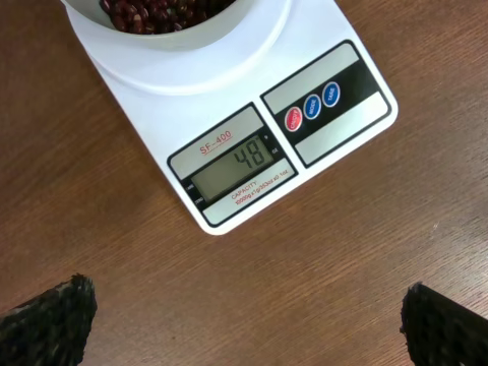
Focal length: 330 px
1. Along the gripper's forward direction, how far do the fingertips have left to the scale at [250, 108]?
That'd be 14.0 centimetres.
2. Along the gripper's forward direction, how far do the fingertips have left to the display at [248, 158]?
That'd be 12.8 centimetres.
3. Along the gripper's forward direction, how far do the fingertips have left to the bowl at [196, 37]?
That'd be 11.6 centimetres.
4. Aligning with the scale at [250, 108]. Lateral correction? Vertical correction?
About 0.2 centimetres left and 2.3 centimetres up.
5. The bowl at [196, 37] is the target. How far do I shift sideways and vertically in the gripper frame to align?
It's 3.0 centimetres left and 6.5 centimetres up.
